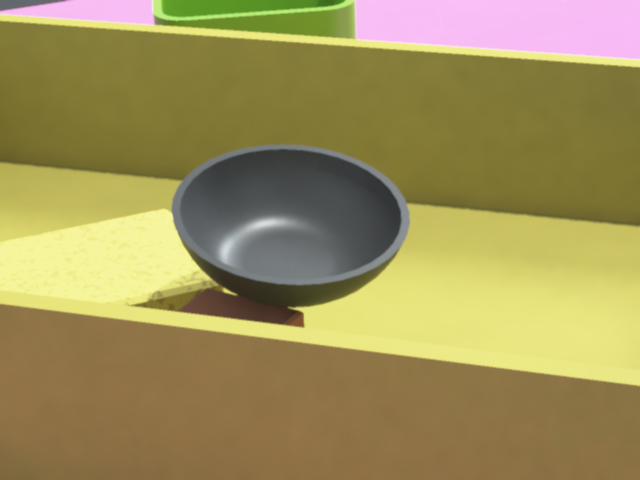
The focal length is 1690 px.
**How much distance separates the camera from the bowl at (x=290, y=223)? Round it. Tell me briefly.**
63 centimetres or so.

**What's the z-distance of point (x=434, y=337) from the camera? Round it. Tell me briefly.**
65 centimetres, roughly.

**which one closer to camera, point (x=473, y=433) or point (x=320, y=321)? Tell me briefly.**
Point (x=473, y=433) is nearer.

